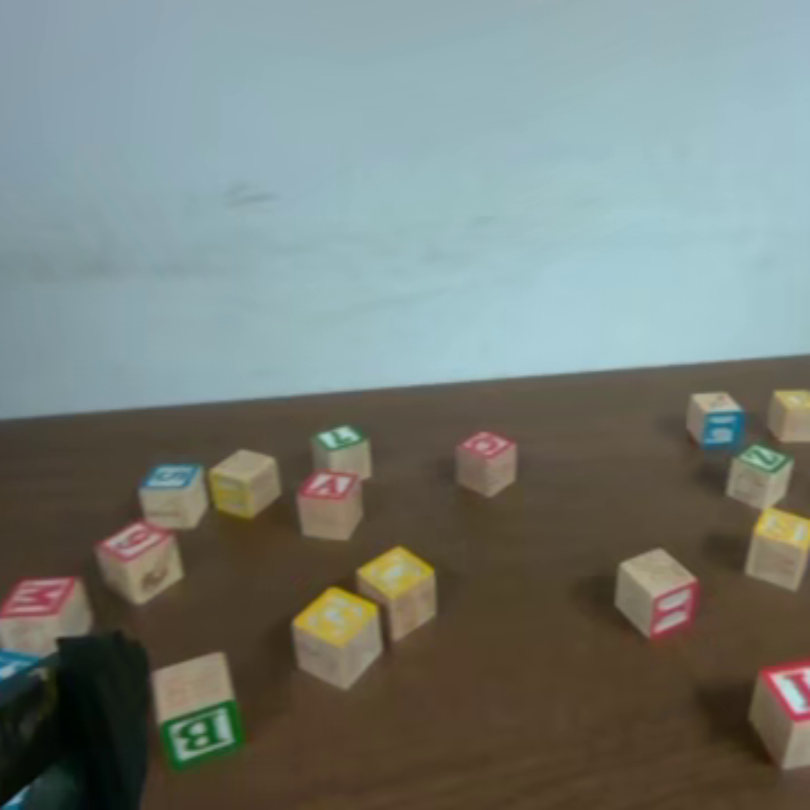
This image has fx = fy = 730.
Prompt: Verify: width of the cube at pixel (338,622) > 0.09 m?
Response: no

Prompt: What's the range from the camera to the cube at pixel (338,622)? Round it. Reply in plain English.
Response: The cube at pixel (338,622) appears at a camera distance of 14 in.

